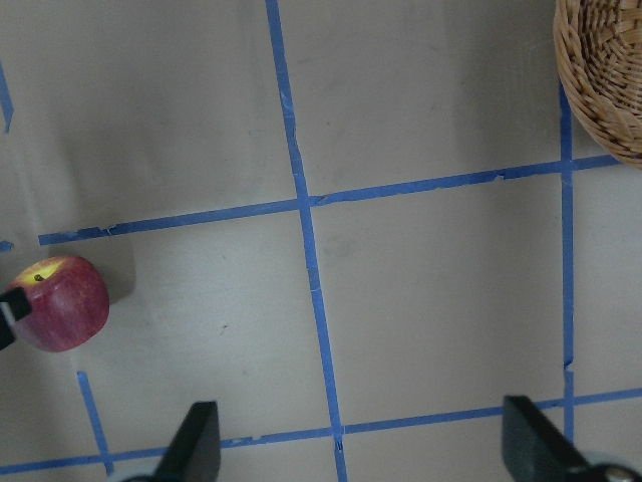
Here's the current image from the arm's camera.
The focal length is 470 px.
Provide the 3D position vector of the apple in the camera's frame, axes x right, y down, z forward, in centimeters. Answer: [-20.7, 3.9, 37.6]
